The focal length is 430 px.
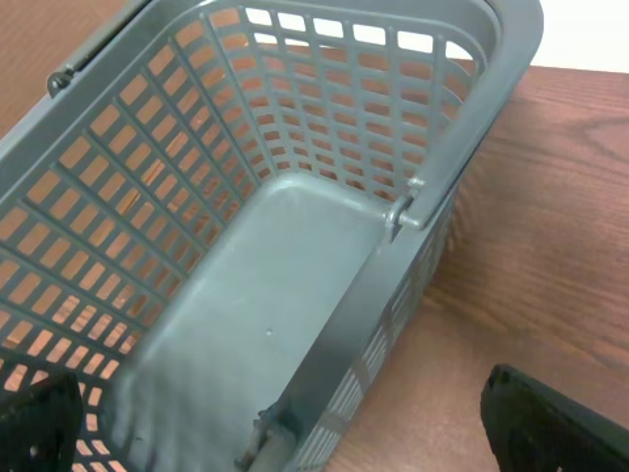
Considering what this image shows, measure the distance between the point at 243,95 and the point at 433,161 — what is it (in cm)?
28.9

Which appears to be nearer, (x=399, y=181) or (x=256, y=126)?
(x=399, y=181)

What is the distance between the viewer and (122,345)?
418mm

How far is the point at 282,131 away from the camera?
1.488 feet

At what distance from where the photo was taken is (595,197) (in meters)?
0.458

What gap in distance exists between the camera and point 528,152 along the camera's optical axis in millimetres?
502

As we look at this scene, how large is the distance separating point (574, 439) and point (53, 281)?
14.43 inches

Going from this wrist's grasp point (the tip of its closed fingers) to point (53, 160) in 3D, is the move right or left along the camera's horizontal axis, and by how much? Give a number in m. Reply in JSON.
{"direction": "left", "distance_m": 0.189}

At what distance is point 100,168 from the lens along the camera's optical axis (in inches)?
13.62

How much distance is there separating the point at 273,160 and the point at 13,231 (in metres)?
0.275

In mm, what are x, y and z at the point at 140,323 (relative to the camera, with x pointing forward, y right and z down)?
(432, -182, 91)

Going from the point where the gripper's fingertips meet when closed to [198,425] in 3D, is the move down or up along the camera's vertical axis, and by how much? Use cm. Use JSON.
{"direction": "down", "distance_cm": 14.5}

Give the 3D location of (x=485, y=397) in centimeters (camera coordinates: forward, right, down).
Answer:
(9.9, 3.8, 3.6)

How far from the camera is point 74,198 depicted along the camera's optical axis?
1.082 ft

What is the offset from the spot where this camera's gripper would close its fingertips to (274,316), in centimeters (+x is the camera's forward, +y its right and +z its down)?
(33.6, -3.3, 4.8)

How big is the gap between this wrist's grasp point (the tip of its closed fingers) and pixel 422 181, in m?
0.114

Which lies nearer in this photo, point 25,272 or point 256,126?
point 25,272

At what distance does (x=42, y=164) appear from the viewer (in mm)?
300

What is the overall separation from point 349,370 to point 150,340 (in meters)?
0.342

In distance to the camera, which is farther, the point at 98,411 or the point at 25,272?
the point at 98,411

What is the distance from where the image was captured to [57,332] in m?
0.347

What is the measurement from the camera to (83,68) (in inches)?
12.02

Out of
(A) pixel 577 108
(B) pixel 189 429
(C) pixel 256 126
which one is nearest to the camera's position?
(B) pixel 189 429

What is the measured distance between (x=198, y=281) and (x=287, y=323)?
0.380ft

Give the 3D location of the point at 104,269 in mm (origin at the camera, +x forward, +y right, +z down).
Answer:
(379, -195, 31)

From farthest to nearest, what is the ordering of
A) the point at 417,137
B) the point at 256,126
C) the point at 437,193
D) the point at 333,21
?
1. the point at 256,126
2. the point at 417,137
3. the point at 333,21
4. the point at 437,193

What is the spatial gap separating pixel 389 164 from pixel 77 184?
27.4 centimetres
